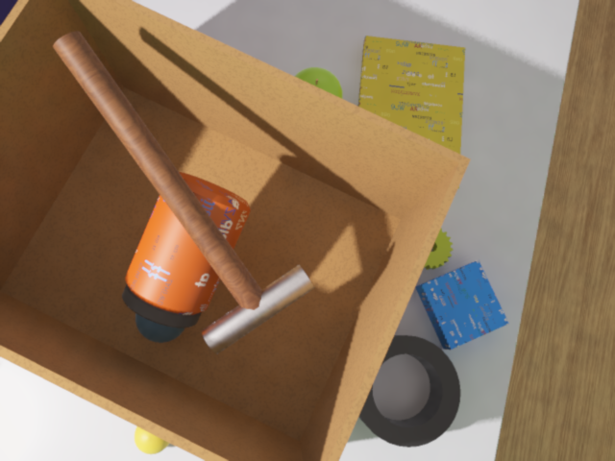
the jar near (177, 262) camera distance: 48 cm
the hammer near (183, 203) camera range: 45 cm
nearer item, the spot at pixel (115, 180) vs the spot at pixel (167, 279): The spot at pixel (167, 279)
